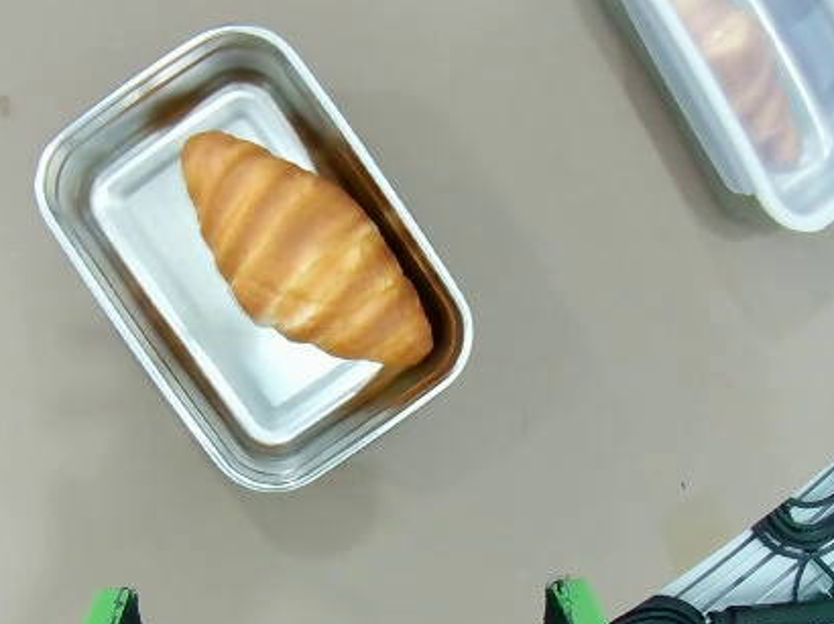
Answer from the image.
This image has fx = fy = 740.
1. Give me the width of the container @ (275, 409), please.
13.3 centimeters
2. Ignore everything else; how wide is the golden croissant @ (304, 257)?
6.6 centimeters
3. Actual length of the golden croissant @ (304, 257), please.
12.2 centimeters
